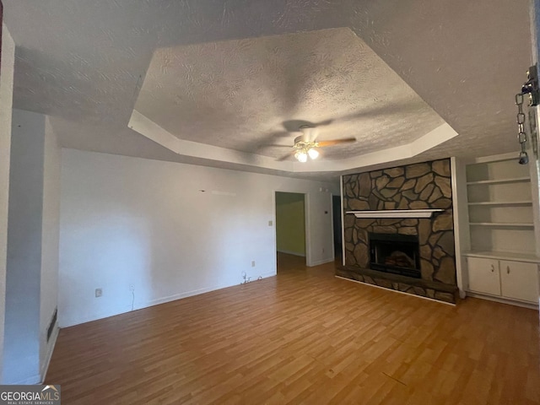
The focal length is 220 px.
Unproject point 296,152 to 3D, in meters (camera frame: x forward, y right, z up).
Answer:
(2.95, 0.35, 0.66)

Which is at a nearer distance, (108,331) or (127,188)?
(108,331)

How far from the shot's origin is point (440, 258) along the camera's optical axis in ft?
12.5

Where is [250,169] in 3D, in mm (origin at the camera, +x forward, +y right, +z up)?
(4508, -398, 670)

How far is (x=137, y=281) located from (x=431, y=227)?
4928 millimetres

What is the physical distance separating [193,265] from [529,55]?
4.41 metres

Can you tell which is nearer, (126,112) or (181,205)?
(126,112)

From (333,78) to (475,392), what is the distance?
272 cm

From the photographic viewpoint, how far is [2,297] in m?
1.05

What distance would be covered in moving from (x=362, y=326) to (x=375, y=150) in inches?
111

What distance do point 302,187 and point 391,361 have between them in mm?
4167

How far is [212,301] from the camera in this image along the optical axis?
3.67 meters

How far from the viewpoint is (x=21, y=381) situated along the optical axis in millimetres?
1847

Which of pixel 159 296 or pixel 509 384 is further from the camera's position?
pixel 159 296

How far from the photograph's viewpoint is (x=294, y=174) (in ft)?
16.8

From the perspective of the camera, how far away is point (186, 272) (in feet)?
12.8

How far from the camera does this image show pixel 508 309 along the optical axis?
3211 millimetres

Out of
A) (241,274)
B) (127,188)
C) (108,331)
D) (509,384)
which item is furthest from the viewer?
(241,274)

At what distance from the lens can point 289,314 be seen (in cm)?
314

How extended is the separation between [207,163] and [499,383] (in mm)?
4259

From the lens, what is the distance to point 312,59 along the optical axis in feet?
5.23

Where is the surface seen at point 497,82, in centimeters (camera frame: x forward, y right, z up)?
(158, 160, 85)

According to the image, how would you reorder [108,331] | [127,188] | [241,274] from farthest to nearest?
[241,274] > [127,188] > [108,331]
